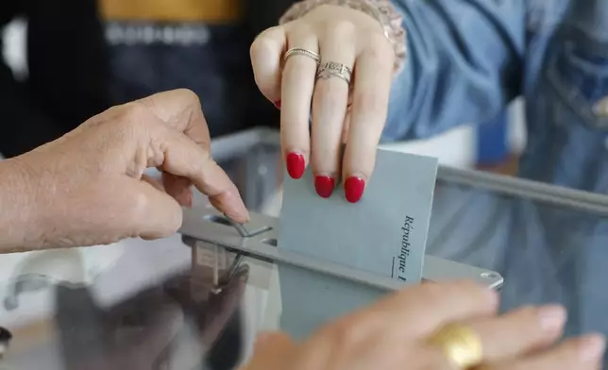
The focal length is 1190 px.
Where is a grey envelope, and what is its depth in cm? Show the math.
Location: (366, 221)
Endpoints: (279, 230), (430, 208)
Size in the image = √((430 - 279)² + (230 - 208)²) = 153 px
Real size ≈ 8.4 cm
Distance from the camera = focal length × real size / size in the image = 1190 × 8.4 / 153 = 65.3 cm
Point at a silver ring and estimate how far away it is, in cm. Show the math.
Location: (334, 71)
Endpoints: (317, 70), (351, 74)
Size in the image = √((351 - 317)² + (74 - 70)²) = 34 px
Real size ≈ 2.0 cm
Distance from the camera = focal length × real size / size in the image = 1190 × 2.0 / 34 = 70.0 cm
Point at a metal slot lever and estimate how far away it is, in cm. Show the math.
Location: (270, 253)
Endpoints: (182, 227), (497, 287)
Size in the image = √((497 - 182)² + (287 - 227)²) = 321 px
Real size ≈ 19.0 cm
Distance from the camera = focal length × real size / size in the image = 1190 × 19.0 / 321 = 70.4 cm
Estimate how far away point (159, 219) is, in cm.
67.2
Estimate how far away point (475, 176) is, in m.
0.81
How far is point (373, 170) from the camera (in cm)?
65.7
